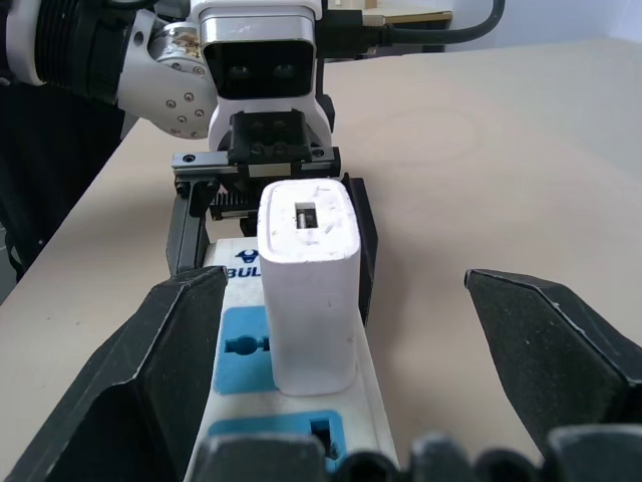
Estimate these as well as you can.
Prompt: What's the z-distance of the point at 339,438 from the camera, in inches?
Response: 4 in

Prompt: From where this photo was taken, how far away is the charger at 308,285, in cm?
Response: 10 cm

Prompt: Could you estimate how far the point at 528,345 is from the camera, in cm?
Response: 8 cm

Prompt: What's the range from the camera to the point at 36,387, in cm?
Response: 16 cm

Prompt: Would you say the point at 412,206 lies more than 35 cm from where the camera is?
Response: no

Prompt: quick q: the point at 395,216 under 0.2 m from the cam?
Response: no

